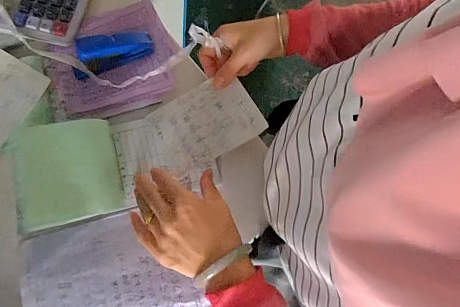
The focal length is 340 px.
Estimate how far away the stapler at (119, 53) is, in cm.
44.4
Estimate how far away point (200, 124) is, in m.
0.414
